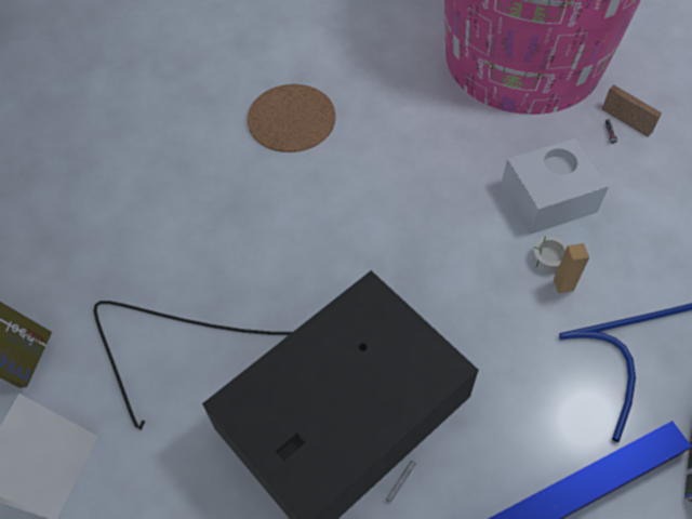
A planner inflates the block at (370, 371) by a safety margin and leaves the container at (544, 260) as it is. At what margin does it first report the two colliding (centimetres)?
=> 14.0
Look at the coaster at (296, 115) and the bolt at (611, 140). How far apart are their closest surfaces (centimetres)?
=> 28.8
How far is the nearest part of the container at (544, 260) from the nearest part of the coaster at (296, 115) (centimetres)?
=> 24.9
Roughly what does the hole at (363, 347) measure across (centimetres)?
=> 0.7
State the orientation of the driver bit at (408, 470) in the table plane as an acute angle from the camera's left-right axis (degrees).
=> 55
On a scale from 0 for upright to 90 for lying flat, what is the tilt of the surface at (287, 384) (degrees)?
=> 90
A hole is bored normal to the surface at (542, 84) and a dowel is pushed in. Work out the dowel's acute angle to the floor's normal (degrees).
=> 84
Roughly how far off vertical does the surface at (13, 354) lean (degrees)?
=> 33
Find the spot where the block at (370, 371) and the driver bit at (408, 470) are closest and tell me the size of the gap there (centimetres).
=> 0.6
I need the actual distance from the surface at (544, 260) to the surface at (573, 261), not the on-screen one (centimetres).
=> 5.2
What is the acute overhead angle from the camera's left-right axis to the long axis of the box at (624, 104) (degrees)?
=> 44
